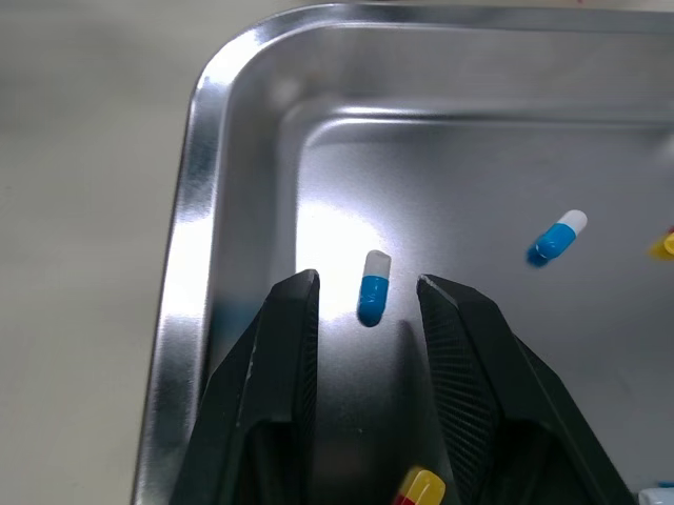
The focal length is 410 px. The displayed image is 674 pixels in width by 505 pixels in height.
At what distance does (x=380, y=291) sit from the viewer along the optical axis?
0.122 metres

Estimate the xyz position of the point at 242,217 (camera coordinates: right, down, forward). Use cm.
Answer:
(-2.8, -1.1, 11.9)

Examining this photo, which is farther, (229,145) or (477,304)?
(229,145)

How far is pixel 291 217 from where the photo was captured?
0.131 m

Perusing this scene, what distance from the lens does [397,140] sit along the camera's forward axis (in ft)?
0.479

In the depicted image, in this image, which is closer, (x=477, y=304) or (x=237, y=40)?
(x=477, y=304)

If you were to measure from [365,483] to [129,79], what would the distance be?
159 millimetres

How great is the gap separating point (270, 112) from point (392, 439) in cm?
10.3

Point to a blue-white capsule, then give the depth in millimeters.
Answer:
(373, 286), 122 millimeters

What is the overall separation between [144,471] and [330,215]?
84 mm

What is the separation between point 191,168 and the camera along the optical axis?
0.112 m

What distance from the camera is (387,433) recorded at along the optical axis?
10.7cm

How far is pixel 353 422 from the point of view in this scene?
0.353ft

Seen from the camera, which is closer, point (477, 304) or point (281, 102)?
point (477, 304)

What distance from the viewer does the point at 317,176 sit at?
0.139 meters

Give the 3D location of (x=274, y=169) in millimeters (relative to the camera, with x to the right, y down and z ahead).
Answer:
(-21, -28, 134)

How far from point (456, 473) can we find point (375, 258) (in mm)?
66

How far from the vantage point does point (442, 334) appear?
0.083 metres
